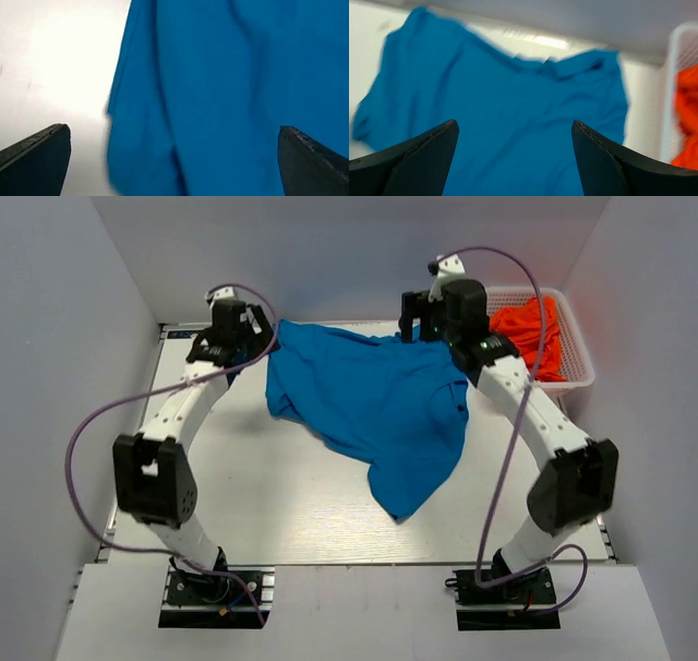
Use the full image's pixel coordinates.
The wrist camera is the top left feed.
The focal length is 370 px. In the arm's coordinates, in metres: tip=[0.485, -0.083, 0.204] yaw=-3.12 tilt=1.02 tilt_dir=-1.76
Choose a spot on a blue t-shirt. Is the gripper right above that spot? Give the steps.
Blue t-shirt: at (287, 79)
Where the gripper would land: (112, 130)
Error right in the image ≈ 0.171 m
Error up in the image ≈ 0.051 m
Image right, in the arm's axes = (cos(yaw), sin(yaw)) = (cos(-3.12), sin(-3.12)) = (-1.000, -0.022)
Image up, in the arm's axes = (-sin(yaw), cos(yaw)) = (0.022, -1.000)
Move = error right · image right + error up · image up = 0.171 · (-1.000, -0.022) + 0.051 · (0.022, -1.000) = (-0.170, -0.055) m
Goal = tip + move = (0.485, -0.083) + (-0.170, -0.055) = (0.315, -0.138) m
Length of the move = √((-0.170)² + (-0.055)²) = 0.179 m
Lined up (within 0.02 m)? 0.179 ≥ 0.02, so no
